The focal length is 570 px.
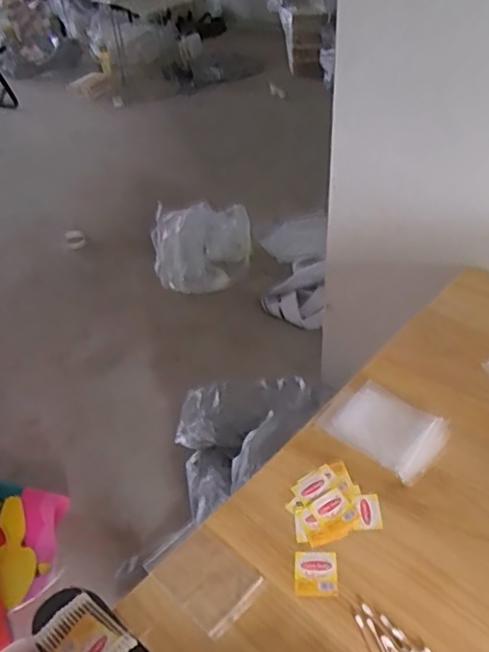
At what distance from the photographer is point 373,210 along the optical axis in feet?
3.151

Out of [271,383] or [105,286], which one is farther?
[105,286]

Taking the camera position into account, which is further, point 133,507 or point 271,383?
point 133,507

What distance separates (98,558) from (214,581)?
0.761 m

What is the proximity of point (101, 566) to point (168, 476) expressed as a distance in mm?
230

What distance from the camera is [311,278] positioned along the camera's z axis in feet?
5.502

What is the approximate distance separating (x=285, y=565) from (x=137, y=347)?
1.131m

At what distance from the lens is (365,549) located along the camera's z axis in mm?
526

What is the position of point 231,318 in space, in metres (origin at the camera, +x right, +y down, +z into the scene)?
(-0.037, -0.021, 1.669)

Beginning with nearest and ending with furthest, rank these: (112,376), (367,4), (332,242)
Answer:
(367,4) → (332,242) → (112,376)

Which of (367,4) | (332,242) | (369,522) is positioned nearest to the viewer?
(369,522)

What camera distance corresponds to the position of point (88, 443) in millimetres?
1291

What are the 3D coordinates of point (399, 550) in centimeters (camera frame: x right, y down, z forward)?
(14.8, 21.4, 52.1)

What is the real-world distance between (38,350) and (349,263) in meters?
0.907

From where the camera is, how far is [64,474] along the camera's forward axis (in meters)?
1.230

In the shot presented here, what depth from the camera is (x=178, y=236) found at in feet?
5.395

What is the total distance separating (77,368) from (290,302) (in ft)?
2.048

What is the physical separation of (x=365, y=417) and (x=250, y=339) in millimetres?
1007

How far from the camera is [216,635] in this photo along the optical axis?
0.479 meters

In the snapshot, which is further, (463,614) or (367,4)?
(367,4)

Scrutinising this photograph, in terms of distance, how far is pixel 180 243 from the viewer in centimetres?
165.9

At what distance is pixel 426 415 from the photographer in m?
0.615

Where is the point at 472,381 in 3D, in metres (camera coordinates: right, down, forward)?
(0.270, 0.066, 0.657)
